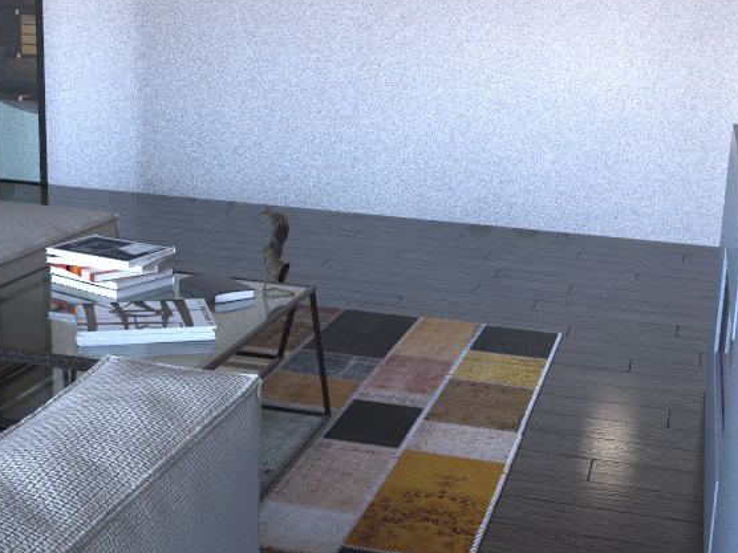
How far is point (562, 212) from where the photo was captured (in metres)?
5.84

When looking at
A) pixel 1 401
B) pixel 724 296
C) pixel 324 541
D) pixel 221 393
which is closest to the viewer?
pixel 221 393

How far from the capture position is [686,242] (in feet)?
18.7

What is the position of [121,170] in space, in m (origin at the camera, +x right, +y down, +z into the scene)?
(-1.35, -0.58, 6.44)

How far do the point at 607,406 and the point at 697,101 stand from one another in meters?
2.50

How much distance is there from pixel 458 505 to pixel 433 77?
3.41m

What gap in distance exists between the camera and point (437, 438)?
321 centimetres

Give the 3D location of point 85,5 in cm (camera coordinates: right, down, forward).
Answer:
(-151, -144, 627)

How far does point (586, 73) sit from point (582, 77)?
3 centimetres

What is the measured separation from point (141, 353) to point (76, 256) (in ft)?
1.87

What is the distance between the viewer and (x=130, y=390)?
1662 mm

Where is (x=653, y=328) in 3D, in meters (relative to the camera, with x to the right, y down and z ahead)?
(1.05, 0.19, 4.31)

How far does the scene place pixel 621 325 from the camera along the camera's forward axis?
4.33 meters

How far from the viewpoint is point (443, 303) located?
14.9 feet

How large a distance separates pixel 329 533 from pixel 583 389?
1270mm

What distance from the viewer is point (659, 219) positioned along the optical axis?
5715 millimetres

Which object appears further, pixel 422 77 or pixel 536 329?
pixel 422 77

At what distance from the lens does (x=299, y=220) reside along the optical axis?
5.90 metres

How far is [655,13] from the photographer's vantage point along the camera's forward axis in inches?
216

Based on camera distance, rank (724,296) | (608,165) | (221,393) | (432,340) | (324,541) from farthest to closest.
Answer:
(608,165)
(432,340)
(724,296)
(324,541)
(221,393)

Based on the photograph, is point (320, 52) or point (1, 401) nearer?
point (1, 401)

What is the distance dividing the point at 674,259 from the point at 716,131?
2.21 ft

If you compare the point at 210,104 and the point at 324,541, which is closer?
the point at 324,541
